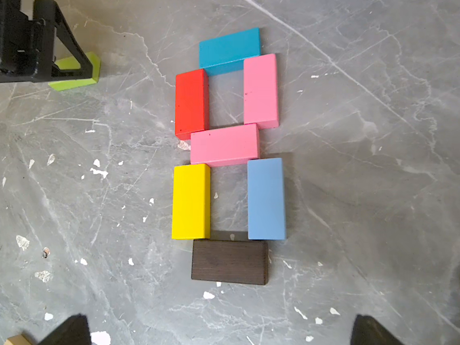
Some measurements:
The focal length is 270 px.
Measuring in pixels up from the bottom edge of the photo, is the red block @ (191, 120) at a lesser height than the dark brown block @ (231, 261)?
no
To shrink the gap between the light blue block @ (263, 169) and the red block @ (191, 120), which way in the picture should the light blue block @ (263, 169) be slid, right or left?
left
If a scanner swept across the photo starting from its left edge, which would it reach first, the red block @ (191, 120) or the light blue block @ (263, 169)?
the red block
